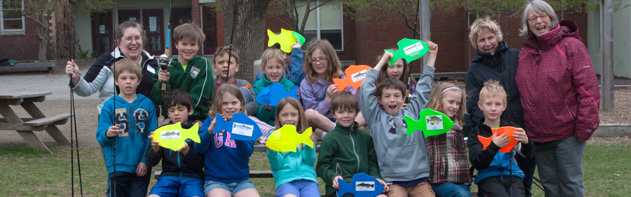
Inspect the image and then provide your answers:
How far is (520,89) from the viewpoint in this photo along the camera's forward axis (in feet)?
11.1

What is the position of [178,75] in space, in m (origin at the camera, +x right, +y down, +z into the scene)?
(-1.01, -0.17, 3.60)

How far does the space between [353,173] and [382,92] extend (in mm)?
601

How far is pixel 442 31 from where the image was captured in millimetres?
17328

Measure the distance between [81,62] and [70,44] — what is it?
1875 cm

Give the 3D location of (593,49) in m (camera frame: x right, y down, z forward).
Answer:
(9.49, -1.68, 16.70)

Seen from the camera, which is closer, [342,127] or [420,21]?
[342,127]

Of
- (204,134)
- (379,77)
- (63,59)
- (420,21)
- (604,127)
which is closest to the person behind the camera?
(204,134)

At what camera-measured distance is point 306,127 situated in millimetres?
3562

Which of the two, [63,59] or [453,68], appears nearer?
[453,68]

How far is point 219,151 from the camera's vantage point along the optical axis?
343cm

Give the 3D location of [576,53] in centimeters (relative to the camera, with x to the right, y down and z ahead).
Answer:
(169, -29, 316)

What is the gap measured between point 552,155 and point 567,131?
215 mm

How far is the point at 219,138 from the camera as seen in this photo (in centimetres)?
344

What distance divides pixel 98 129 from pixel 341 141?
168 centimetres

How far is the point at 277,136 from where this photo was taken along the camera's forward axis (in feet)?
10.2

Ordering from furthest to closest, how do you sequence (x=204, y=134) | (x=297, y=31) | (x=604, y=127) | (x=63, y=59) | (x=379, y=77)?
(x=63, y=59) > (x=297, y=31) > (x=604, y=127) > (x=379, y=77) > (x=204, y=134)

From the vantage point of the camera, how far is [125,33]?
12.3 ft

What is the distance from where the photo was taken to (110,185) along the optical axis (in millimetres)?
3422

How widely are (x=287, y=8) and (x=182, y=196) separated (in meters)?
12.0

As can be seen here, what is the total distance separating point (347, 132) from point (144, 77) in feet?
5.35

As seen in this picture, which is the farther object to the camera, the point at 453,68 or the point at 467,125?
the point at 453,68

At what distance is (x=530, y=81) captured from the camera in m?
3.31
